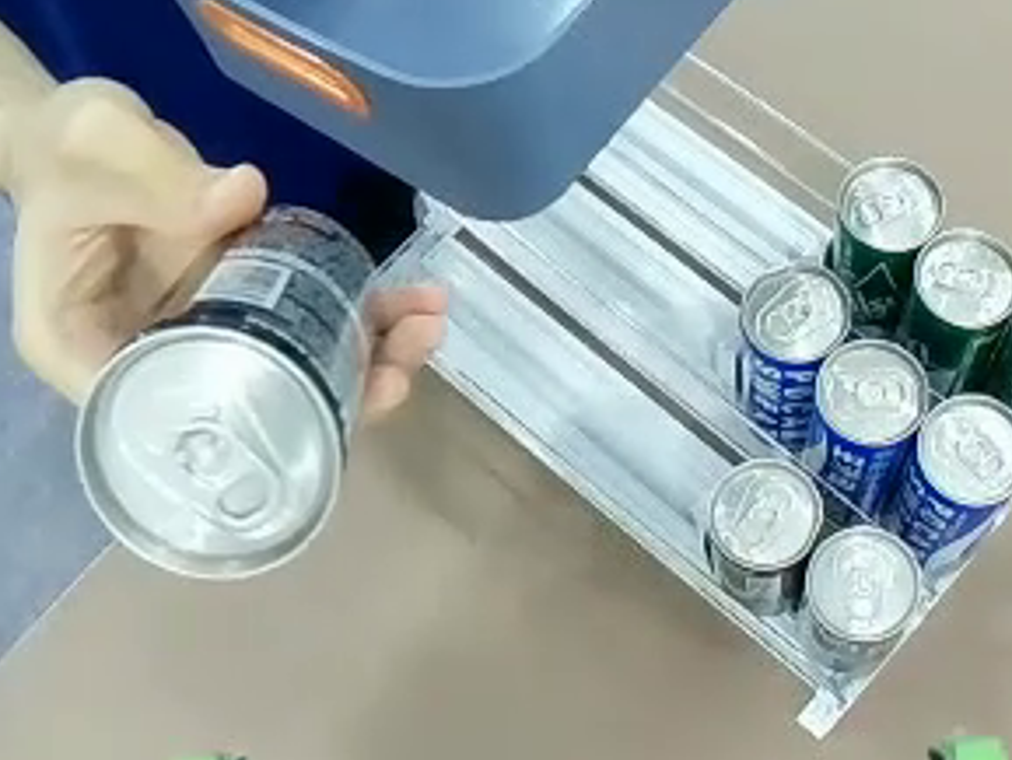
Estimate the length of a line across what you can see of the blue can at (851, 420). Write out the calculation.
Actual size ~ 4.4 cm
Edge pixels: (818, 407), (909, 443)
Size in pixels = sqrt((909 - 818)**2 + (443 - 407)**2) = 98 px
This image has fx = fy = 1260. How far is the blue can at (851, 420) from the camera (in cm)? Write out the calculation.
Depth = focal length * actual size / size in pixels = 1260 * 4.4 / 98 = 56.6 cm
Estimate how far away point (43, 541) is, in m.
1.687
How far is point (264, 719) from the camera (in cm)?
67.8
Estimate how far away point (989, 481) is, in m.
0.535
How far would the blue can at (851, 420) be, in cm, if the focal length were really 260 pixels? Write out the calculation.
Depth = focal length * actual size / size in pixels = 260 * 4.4 / 98 = 11.7 cm
